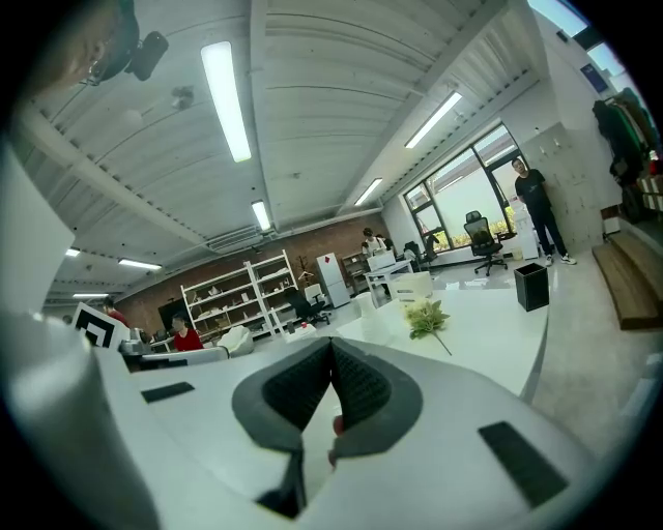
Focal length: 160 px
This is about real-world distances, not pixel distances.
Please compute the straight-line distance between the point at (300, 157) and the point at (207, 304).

4.36 m.

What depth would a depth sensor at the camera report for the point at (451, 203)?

3.23 m.

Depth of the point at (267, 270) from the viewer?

4.14 m.

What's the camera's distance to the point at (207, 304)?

3.62 m.

